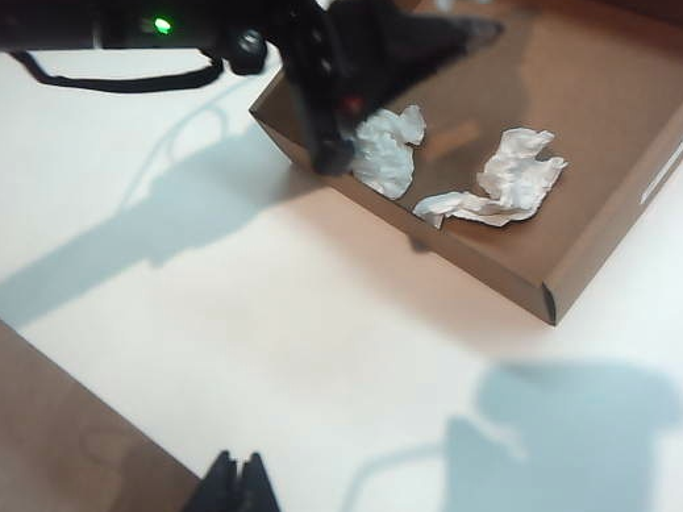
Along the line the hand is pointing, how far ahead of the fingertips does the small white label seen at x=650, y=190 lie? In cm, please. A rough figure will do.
20 cm.
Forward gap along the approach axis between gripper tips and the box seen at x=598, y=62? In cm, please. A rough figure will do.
29 cm.
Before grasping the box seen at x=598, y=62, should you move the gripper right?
Yes.
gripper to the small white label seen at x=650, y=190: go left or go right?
Right.
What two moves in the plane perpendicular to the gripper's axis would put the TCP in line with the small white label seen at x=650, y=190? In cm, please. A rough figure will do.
Right 17 cm / down 4 cm.
